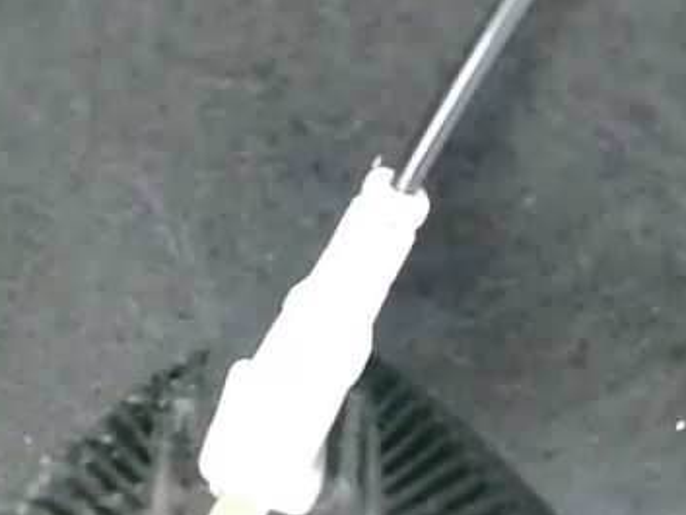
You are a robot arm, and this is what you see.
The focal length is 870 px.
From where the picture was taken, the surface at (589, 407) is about 13.0 cm away.
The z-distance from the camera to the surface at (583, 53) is 10.0 cm.
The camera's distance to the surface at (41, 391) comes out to 13.9 cm.
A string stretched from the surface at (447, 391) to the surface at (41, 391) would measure 6.4 cm.
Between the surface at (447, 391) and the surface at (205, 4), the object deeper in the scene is the surface at (447, 391).
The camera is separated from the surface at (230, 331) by 12.8 cm.
